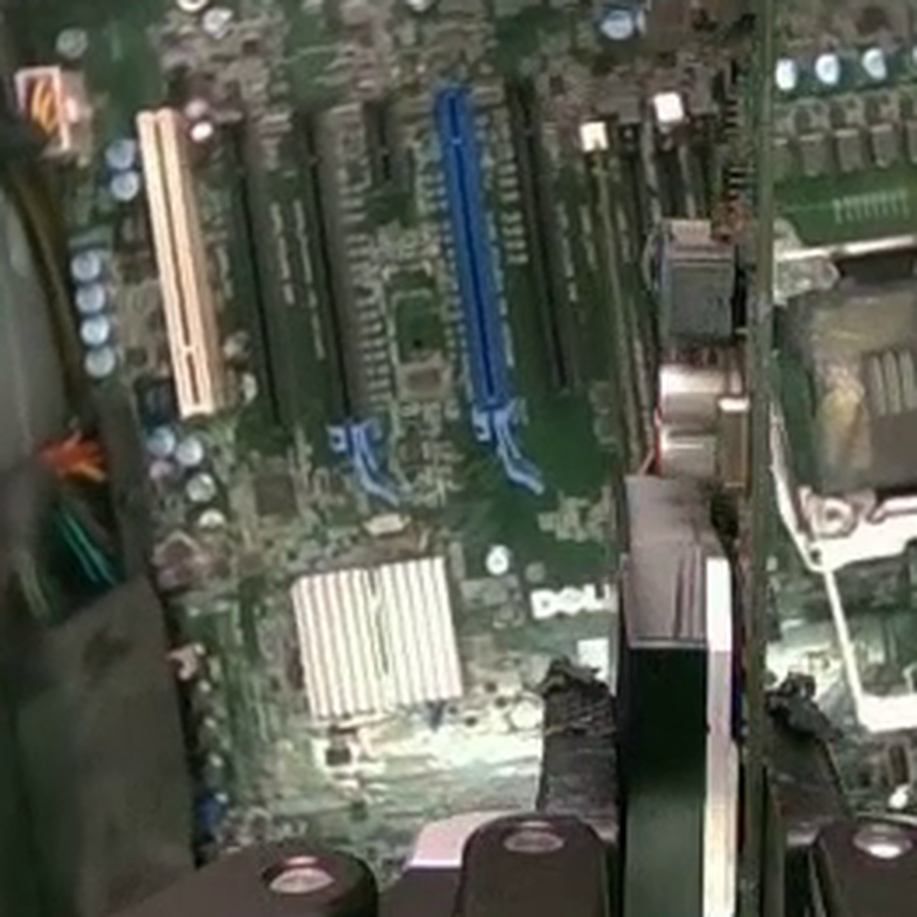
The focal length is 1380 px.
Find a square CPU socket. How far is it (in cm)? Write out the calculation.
Pixel: (887, 351)
Endpoints: (875, 286), (900, 487)
Size in pixels = sqrt((900 - 875)**2 + (487 - 286)**2) = 203 px
Physical size ~ 5.9 cm
Distance from the camera = focal length * physical size / size in pixels = 1380 * 5.9 / 203 = 40.1 cm
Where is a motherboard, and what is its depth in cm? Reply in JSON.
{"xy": [383, 187], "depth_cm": 39.5}
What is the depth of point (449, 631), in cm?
39.5
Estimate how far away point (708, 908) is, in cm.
12.9
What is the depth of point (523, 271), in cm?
39.7
